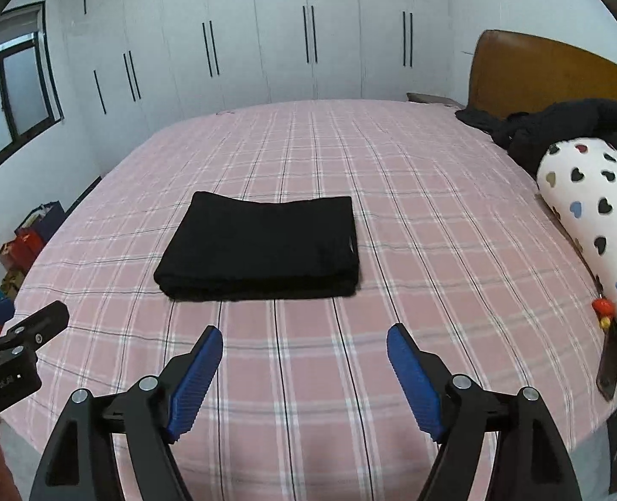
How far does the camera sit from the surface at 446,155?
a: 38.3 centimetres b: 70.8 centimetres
b
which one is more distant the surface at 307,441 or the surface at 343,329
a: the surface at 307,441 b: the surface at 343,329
b
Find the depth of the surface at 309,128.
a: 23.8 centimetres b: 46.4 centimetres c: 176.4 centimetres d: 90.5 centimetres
d
